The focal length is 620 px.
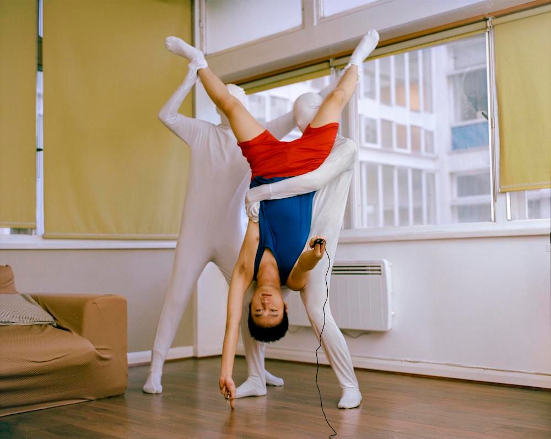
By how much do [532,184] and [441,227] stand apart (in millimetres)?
647

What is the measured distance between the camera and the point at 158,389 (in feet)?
11.4

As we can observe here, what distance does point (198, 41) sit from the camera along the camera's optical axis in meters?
5.20

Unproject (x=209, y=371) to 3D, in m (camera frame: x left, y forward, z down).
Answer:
(0.45, 4.27, 1.04)

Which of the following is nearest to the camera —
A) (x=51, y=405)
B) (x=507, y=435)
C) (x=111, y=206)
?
(x=507, y=435)

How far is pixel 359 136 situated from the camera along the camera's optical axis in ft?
15.0

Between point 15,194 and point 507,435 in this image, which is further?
point 15,194

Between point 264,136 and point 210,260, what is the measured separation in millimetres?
956

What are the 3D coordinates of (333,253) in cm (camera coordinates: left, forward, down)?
(-30, 317, 17)

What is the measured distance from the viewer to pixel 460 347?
3824 millimetres

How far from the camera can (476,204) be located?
155 inches

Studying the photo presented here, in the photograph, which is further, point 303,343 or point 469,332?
point 303,343

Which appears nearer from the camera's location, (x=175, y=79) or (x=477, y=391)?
(x=477, y=391)

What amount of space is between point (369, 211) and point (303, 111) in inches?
54.9

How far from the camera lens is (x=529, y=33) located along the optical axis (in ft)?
11.9

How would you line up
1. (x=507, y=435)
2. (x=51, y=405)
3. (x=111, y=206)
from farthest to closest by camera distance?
(x=111, y=206)
(x=51, y=405)
(x=507, y=435)

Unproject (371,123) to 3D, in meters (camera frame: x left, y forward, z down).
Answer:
(-0.70, 4.54, -0.70)

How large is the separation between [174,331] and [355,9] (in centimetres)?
246

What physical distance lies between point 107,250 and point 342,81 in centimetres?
224

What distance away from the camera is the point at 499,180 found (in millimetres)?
3727

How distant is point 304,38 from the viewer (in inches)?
178

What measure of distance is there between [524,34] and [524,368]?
6.32 ft

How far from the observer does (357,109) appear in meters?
4.57
